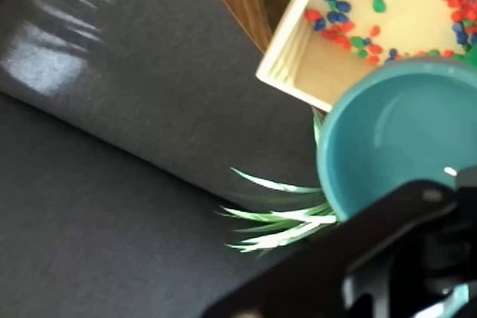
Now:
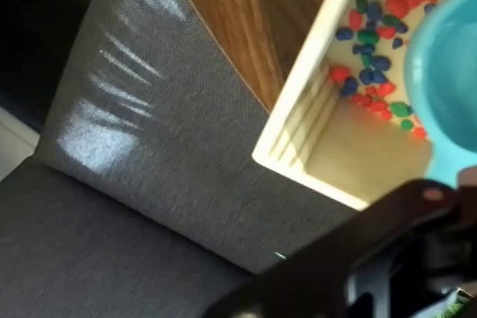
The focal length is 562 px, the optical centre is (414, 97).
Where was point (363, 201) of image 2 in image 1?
[332, 107]
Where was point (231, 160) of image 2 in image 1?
[182, 83]
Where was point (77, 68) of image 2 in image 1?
out of view
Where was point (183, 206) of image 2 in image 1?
[134, 127]
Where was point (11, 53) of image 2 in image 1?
out of view
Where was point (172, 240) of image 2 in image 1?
[125, 159]
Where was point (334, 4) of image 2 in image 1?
out of view
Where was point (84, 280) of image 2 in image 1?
[40, 196]
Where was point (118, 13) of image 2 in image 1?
out of view
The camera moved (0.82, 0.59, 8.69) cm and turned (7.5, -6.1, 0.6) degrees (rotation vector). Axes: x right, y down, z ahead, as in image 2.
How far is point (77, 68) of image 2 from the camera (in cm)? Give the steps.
In image 1: out of view, so can't triangulate
Estimated depth ≈ 103.8 cm
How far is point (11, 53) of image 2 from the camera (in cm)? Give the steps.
In image 1: out of view, so can't triangulate
Estimated depth ≈ 139.5 cm
